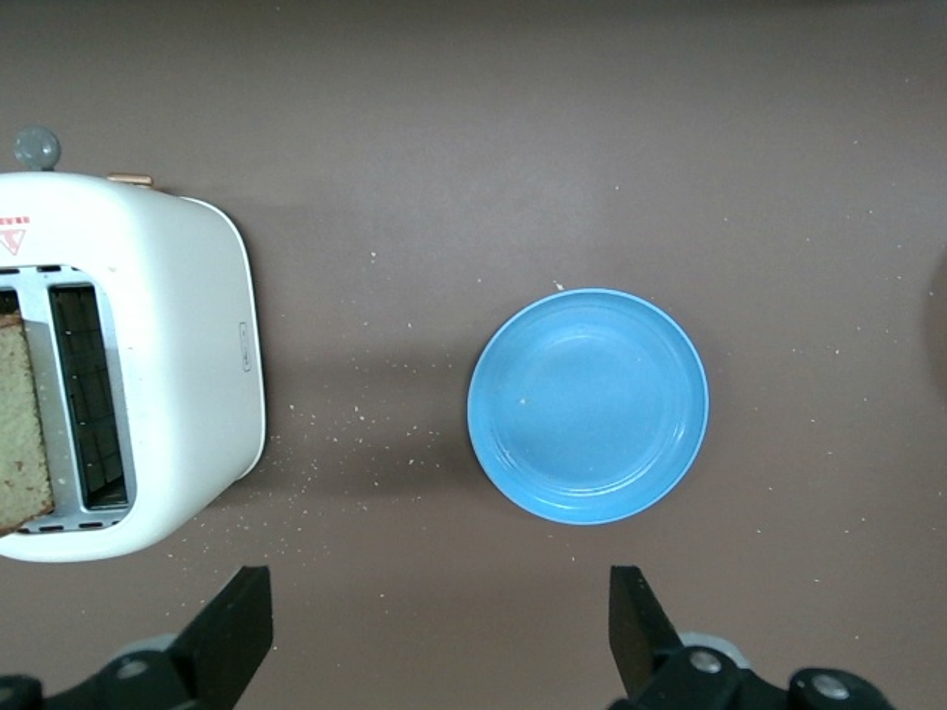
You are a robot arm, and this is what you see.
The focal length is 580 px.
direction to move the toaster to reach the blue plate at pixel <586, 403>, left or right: right
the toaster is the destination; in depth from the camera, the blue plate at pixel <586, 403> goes closer
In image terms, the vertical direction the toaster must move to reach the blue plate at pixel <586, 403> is down.
